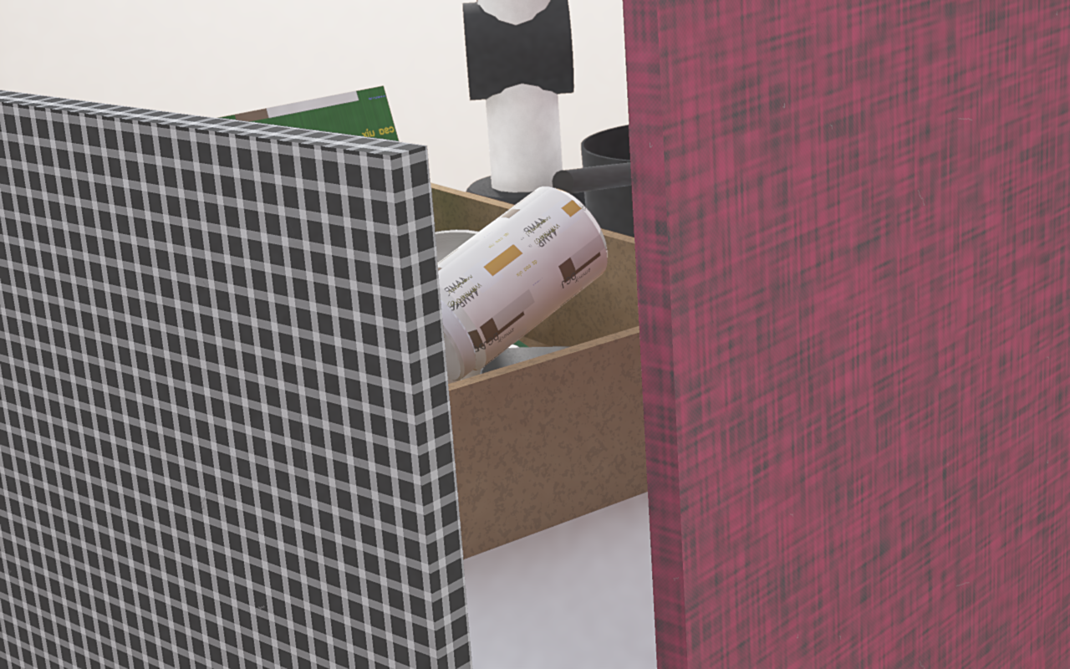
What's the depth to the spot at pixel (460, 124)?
4.34m
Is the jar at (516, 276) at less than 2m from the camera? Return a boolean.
true
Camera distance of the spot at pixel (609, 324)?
1.57m
